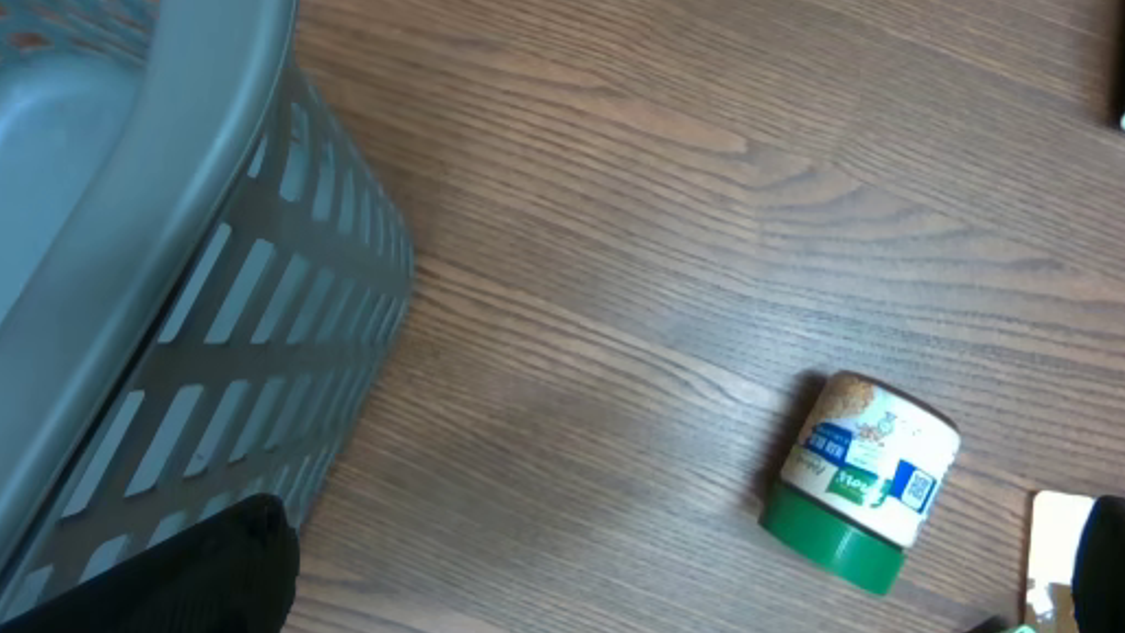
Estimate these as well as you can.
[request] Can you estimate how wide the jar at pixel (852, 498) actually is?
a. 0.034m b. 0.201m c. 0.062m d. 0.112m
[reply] c
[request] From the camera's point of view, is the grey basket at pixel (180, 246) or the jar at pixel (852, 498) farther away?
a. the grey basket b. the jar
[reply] b
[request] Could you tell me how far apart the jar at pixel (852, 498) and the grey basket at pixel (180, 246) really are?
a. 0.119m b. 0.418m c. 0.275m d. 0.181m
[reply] c
